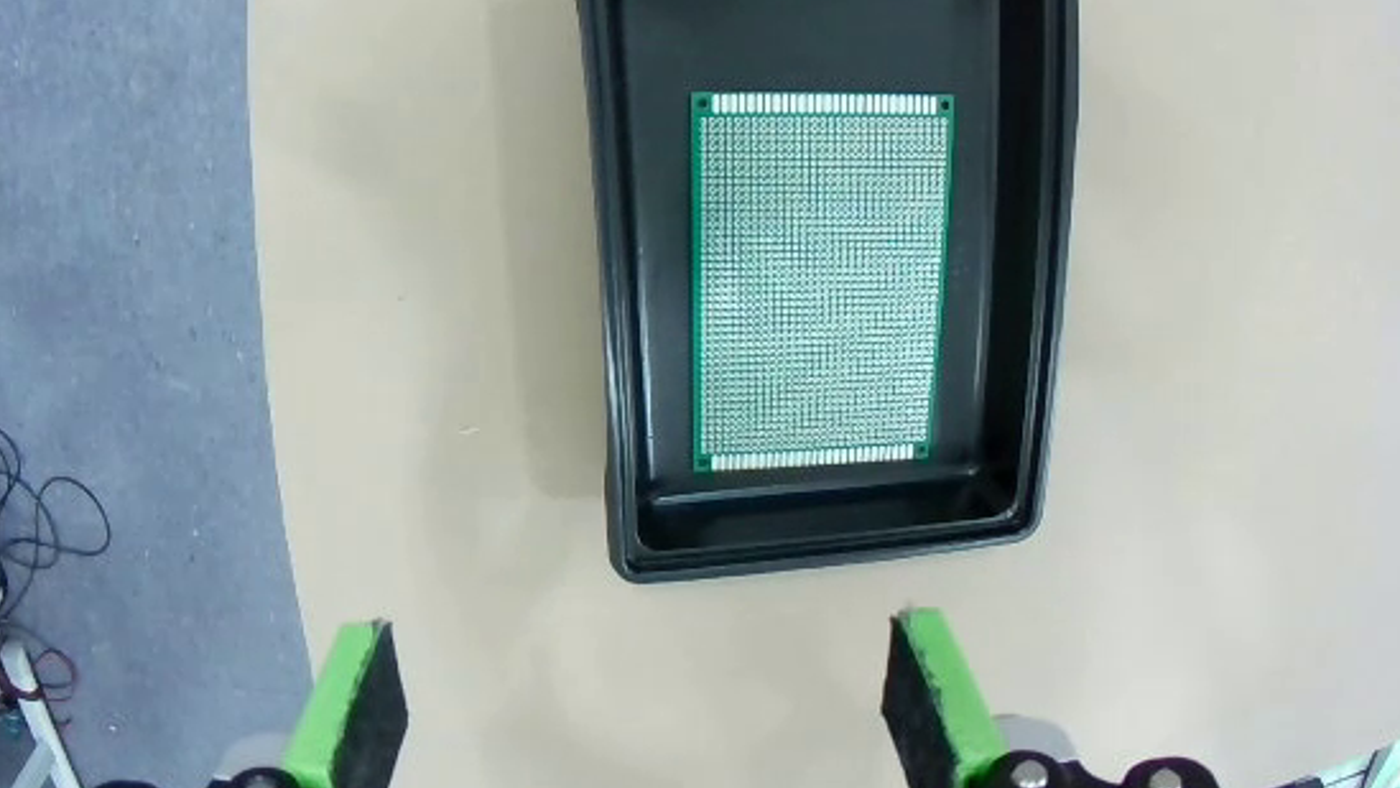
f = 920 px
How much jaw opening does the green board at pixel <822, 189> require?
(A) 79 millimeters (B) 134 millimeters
A
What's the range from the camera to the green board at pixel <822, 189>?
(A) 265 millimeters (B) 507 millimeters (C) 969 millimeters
A
